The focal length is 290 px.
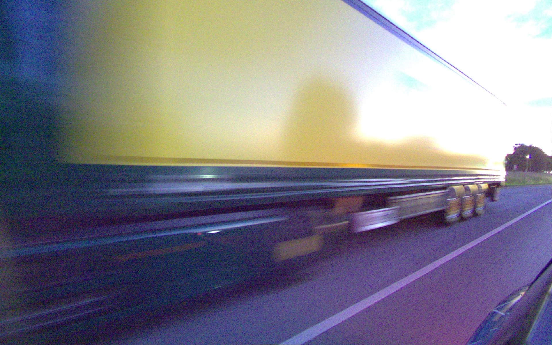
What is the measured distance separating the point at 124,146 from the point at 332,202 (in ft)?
10.9

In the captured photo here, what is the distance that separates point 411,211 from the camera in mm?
5905

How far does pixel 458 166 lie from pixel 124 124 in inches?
311

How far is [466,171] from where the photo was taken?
7.81 m

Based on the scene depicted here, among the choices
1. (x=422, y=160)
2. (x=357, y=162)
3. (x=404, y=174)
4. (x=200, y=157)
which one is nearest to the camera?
(x=200, y=157)

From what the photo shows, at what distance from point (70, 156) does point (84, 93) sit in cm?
54

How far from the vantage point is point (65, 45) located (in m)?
2.02

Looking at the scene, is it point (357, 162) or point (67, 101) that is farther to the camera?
point (357, 162)

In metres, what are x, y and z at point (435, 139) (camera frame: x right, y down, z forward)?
(3.65, -0.65, 6.36)

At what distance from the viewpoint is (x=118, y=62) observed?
87.4 inches

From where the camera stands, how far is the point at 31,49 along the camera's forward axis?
1.93m

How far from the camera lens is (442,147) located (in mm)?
6637

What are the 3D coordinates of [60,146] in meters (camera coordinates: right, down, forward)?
(-1.76, -0.18, 2.37)

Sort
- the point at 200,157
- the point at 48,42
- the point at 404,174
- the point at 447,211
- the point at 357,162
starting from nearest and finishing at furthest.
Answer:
the point at 48,42, the point at 200,157, the point at 357,162, the point at 404,174, the point at 447,211

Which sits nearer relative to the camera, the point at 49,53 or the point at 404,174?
the point at 49,53

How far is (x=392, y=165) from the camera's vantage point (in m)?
5.03

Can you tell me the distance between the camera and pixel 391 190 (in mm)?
5262

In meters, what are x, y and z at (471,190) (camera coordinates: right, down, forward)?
(5.92, 0.61, 8.47)

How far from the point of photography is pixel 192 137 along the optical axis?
264 cm

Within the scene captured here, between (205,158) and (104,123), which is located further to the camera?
(205,158)

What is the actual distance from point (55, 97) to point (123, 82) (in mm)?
464

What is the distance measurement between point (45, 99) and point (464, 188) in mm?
9484

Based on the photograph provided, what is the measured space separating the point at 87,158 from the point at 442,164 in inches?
274
